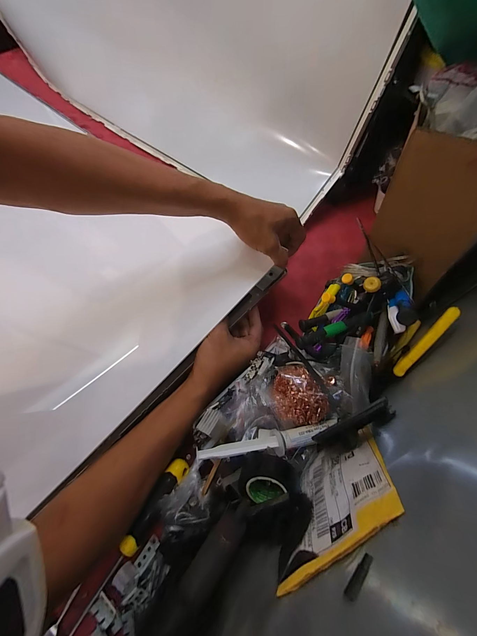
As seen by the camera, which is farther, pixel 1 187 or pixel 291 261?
pixel 291 261

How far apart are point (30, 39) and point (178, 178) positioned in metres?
1.084

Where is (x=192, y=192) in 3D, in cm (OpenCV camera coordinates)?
(-5.1, -14.0, 30.1)

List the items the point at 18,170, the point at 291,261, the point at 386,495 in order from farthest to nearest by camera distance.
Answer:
the point at 291,261 → the point at 18,170 → the point at 386,495

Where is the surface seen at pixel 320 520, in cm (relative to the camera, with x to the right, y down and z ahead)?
(6.2, 15.5, 20.7)

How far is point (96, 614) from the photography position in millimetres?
281

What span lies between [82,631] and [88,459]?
16.5cm

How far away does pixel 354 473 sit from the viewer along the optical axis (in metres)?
0.221

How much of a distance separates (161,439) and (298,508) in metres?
0.162

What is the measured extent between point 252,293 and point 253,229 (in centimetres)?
11.2

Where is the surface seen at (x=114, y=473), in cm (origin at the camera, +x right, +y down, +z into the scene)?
(-13.4, 16.9, 29.4)

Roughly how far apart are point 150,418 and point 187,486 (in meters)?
0.089

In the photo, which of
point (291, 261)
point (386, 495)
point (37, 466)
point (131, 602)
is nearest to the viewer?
point (386, 495)

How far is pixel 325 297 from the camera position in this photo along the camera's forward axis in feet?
0.970

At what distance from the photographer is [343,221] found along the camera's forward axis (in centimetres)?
53.0

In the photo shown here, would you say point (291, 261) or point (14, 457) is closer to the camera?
point (14, 457)

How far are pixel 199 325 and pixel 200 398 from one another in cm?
9.4

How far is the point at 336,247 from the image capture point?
498mm

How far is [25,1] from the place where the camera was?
79.3 centimetres

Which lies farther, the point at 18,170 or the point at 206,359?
the point at 206,359

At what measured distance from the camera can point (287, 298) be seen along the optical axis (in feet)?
1.498

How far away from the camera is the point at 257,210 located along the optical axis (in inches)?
12.79

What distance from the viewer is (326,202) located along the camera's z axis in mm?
568
